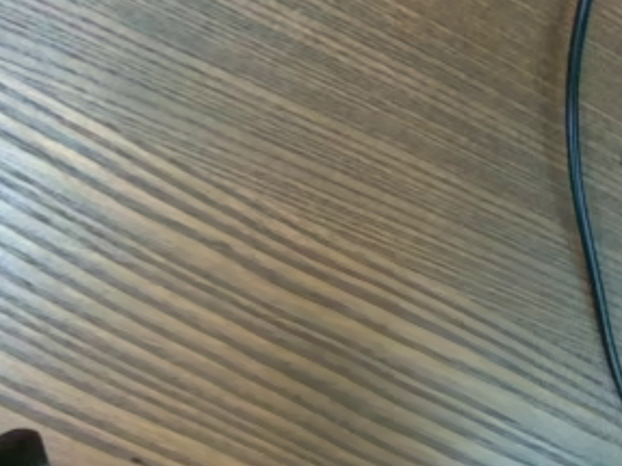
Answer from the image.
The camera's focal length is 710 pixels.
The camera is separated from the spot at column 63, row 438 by 0.236 m.
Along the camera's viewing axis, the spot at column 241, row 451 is 0.238 m out.
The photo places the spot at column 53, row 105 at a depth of 0.192 m.
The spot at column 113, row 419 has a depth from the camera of 0.233 m.
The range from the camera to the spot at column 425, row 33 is 0.182 m.
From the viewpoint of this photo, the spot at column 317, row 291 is 0.213 m away.
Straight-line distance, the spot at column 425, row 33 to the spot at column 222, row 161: 0.065 m.
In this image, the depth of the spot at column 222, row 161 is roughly 0.197 m.
